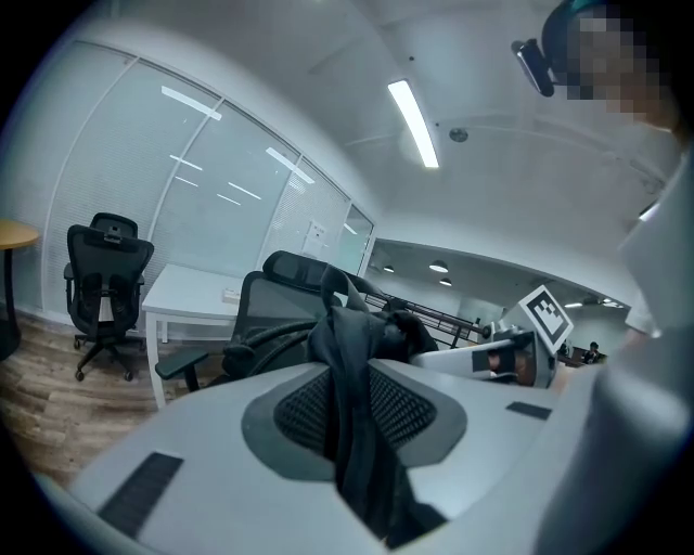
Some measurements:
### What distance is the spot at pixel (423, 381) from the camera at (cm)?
6.5 cm.

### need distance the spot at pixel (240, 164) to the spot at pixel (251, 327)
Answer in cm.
153.9 cm.

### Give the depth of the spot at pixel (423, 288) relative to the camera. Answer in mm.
5739 mm.

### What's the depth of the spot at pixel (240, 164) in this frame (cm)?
121.6 cm.

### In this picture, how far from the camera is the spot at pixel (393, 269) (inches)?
237.4 in.

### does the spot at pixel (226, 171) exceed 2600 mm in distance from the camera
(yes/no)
No.

